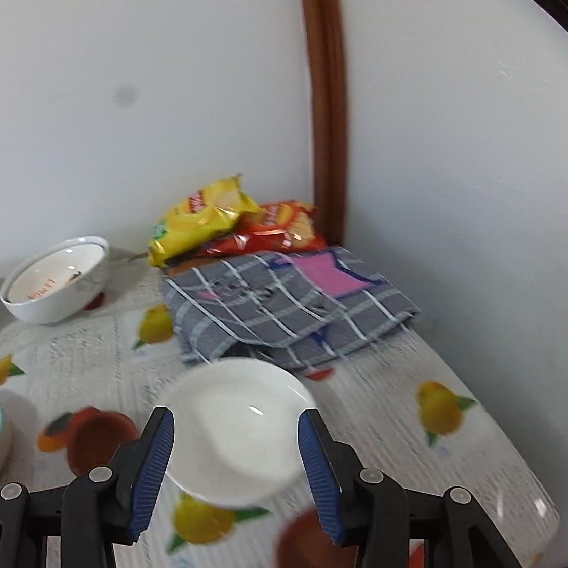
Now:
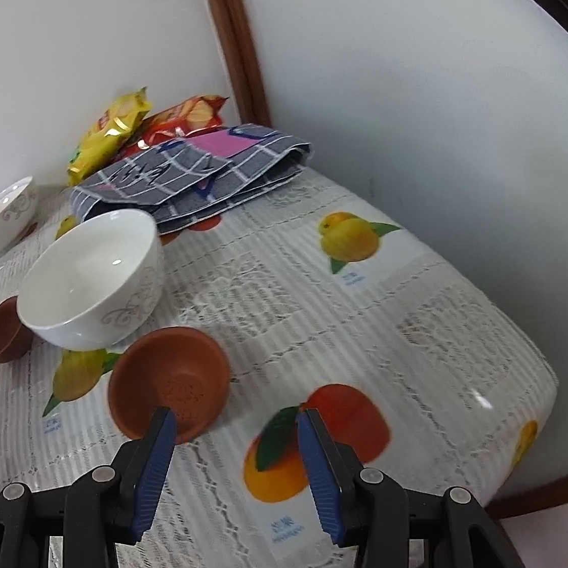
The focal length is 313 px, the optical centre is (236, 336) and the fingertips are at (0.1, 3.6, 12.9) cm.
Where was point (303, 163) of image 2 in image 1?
[407, 324]
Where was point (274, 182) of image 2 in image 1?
[382, 340]
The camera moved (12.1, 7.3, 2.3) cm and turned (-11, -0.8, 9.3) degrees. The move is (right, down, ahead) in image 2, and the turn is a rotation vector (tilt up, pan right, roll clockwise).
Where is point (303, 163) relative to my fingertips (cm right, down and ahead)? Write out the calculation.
In image 1: (407, 324)
Lens distortion: too large to triangulate
Depth ≈ 27.6 cm
Right of the camera ≈ 6.8 cm
Down from the camera ≈ -17.5 cm
From the fingertips = (right, down, depth) - fingertips = (6.8, -17.5, 27.6) - (0.1, 3.6, 12.9) = (6.7, -21.1, 14.7) cm
Would the fingertips close on that exact spot? no
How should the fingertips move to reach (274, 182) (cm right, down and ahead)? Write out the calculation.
In image 1: (382, 340)
Lens distortion: too large to triangulate
Depth ≈ 28.5 cm
Right of the camera ≈ 3.8 cm
Down from the camera ≈ -15.4 cm
From the fingertips = (right, down, depth) - fingertips = (3.8, -15.4, 28.5) - (0.1, 3.6, 12.9) = (3.7, -19.0, 15.6) cm
Would the fingertips close on that exact spot? no
